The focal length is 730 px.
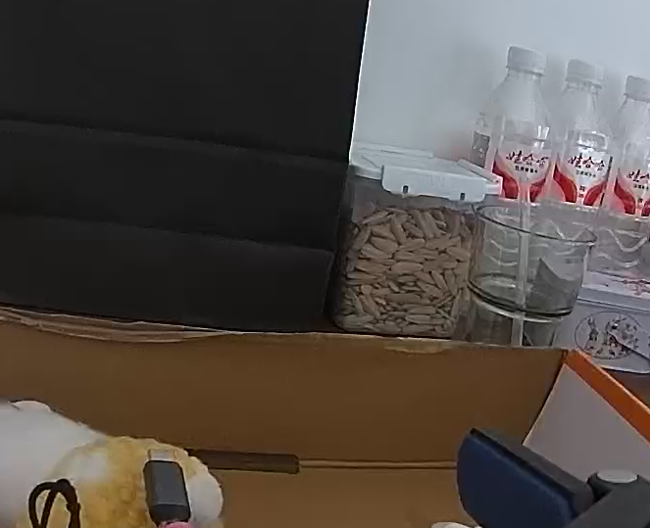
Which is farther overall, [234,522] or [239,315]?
[239,315]

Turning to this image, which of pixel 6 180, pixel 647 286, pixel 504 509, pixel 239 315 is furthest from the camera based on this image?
pixel 647 286

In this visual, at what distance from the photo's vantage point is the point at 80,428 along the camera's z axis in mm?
254

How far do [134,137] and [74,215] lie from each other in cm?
6.7

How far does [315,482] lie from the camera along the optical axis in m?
0.341

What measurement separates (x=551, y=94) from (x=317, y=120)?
238mm

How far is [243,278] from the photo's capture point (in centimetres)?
50.4

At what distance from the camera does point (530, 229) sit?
52.5cm

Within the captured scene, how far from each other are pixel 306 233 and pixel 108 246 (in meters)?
0.136

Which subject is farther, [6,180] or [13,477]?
[6,180]

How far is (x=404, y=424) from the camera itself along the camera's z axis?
359 millimetres

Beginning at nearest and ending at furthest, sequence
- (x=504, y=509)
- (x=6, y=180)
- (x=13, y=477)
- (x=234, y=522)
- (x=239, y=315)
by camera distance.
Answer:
(x=504, y=509)
(x=13, y=477)
(x=234, y=522)
(x=6, y=180)
(x=239, y=315)

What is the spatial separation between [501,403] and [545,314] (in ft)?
0.495

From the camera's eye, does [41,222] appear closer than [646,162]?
Yes

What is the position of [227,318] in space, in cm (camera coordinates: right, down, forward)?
(-6.8, 3.9, 51.1)

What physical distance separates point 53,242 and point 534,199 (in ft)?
1.231

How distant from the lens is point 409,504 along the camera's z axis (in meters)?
0.336

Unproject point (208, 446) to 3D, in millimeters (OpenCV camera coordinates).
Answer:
(-55, 88, 342)

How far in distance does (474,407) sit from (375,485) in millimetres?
64

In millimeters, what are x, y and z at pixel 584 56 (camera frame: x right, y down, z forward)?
(240, -185, 619)

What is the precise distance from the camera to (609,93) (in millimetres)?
627

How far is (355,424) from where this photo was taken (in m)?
0.353

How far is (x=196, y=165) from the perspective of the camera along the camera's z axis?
0.480m
